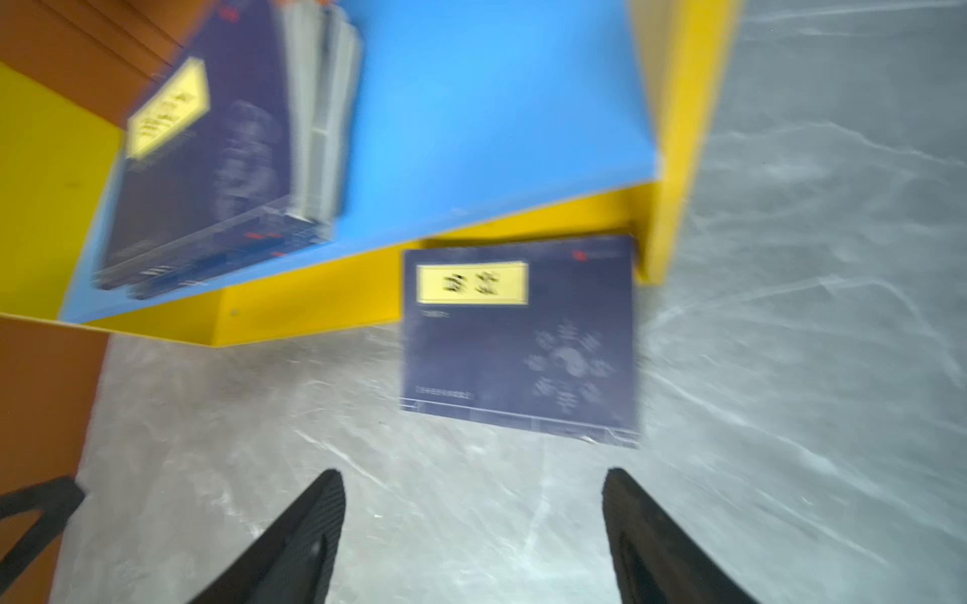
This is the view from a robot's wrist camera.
The navy book at x=519, y=323 lies roughly 17cm from the fingertips.
The displacement from the fingertips to the yellow label at x=173, y=109 in the end-effector frame is 19cm to the left, 9cm up and 19cm forward.
